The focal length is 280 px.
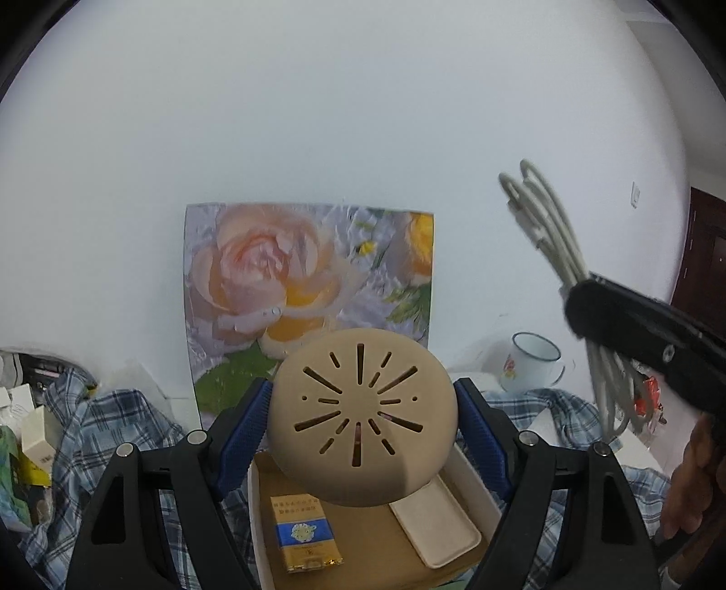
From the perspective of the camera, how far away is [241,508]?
0.217 m

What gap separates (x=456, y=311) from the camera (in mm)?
477

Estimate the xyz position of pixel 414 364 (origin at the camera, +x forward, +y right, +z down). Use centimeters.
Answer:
(11.3, 2.2, 2.4)

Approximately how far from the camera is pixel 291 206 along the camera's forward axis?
287 mm

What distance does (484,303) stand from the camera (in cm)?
49.4

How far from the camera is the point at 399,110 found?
0.307m

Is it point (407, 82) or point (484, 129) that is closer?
point (407, 82)

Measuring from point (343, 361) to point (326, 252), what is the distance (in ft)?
0.683

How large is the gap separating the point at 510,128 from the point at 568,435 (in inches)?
21.26

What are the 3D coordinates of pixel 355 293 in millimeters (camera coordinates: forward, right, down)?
(319, -8, -14)

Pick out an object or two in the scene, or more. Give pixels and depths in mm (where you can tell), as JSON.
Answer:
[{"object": "white enamel mug", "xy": [531, 363], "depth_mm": 420}, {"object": "beige tray", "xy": [436, 529], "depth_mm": 225}, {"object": "open white box", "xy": [474, 479]}, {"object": "cable", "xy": [545, 218]}]

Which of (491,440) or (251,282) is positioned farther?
(251,282)

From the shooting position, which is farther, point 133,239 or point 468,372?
point 468,372

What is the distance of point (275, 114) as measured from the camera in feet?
0.865

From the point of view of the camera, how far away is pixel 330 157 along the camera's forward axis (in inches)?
12.15

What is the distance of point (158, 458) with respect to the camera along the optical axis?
0.189ft

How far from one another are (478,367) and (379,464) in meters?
0.542

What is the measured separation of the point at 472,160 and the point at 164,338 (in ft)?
1.745
